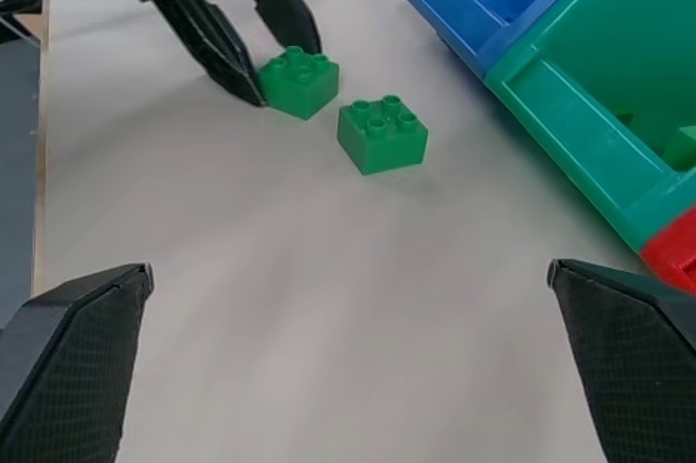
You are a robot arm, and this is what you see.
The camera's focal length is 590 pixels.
what is distance of the green block at [382, 135] to the camera
Measure in centimeters.
25.9
Quick check: the green block at [382, 135] wider than 2 cm? (Y/N)
Y
